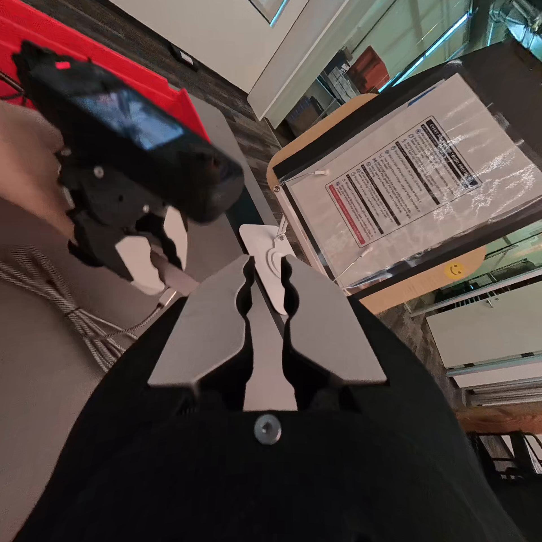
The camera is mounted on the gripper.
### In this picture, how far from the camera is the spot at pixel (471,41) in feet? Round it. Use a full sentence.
Along the camera's viewing axis, the spot at pixel (471,41) is 13 feet out.

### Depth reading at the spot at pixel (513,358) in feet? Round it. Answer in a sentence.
The camera's distance to the spot at pixel (513,358) comes out to 10 feet.

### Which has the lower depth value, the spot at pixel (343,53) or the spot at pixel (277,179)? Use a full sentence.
Checking the spot at pixel (343,53) against the spot at pixel (277,179), the one with less depth is the spot at pixel (277,179).

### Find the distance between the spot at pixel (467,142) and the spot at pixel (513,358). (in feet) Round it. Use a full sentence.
In the real scene, the spot at pixel (467,142) and the spot at pixel (513,358) are separated by 14 feet, point to point.

